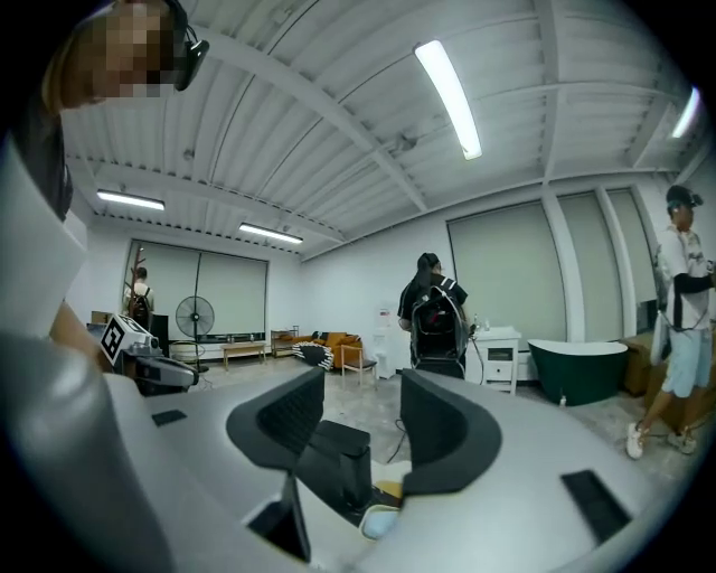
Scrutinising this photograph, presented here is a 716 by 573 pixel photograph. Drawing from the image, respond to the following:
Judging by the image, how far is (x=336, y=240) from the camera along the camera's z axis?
354.5cm

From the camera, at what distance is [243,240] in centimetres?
362.2

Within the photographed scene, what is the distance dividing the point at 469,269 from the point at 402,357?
1.81 metres

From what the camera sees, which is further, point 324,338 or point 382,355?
point 324,338

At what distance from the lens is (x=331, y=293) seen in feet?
13.33

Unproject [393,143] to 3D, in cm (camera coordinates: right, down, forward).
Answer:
(33.9, -156.0, 149.7)

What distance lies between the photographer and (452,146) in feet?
4.78

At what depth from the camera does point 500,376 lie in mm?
1433

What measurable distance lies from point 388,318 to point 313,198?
7.502ft

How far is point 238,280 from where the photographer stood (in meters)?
3.70

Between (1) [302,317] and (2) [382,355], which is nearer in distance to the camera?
(2) [382,355]

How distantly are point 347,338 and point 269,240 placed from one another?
3.01 meters

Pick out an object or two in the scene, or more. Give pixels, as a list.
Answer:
- black trash can [335,454]

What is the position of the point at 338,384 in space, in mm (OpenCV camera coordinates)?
(-369, 1518, 2435)

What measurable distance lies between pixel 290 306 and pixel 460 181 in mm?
4755

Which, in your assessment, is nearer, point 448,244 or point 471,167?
point 471,167

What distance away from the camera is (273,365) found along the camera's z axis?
10.550 ft

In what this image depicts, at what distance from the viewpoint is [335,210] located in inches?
111.48
